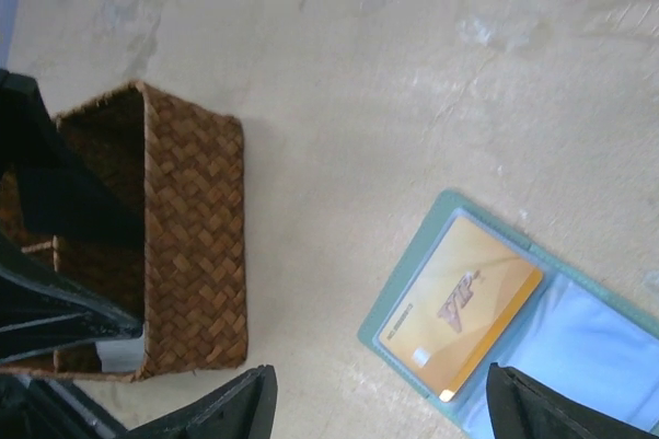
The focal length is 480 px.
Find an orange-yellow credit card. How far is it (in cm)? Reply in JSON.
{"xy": [474, 284], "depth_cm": 24.8}
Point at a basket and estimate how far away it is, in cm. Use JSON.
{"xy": [162, 148], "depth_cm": 29.4}
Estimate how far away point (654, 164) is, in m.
0.218
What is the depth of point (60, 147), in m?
0.278
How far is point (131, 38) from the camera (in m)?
0.444
